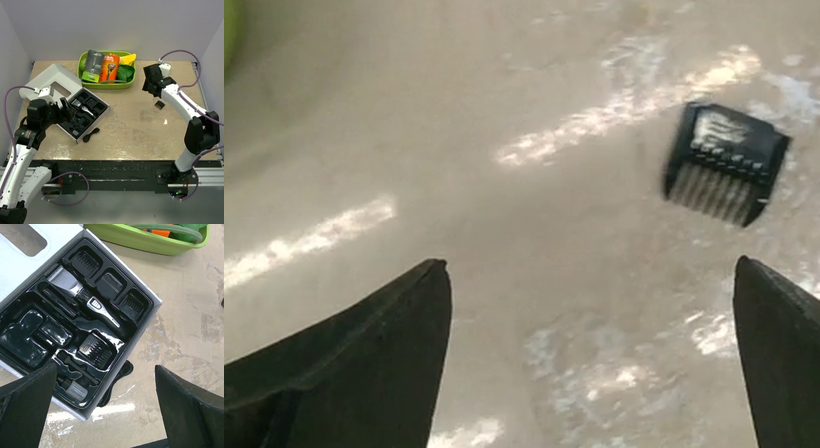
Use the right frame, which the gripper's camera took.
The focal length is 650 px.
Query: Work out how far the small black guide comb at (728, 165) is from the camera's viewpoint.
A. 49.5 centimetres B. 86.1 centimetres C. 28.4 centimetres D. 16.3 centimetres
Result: C. 28.4 centimetres
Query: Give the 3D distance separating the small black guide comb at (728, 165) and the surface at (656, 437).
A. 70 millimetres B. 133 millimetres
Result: B. 133 millimetres
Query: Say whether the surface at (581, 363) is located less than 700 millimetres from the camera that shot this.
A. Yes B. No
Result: A. Yes
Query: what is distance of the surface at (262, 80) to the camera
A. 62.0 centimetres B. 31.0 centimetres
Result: B. 31.0 centimetres
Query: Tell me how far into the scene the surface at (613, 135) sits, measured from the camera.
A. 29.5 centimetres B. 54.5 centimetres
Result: A. 29.5 centimetres
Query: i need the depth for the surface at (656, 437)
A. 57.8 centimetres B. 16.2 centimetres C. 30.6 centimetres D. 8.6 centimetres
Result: C. 30.6 centimetres
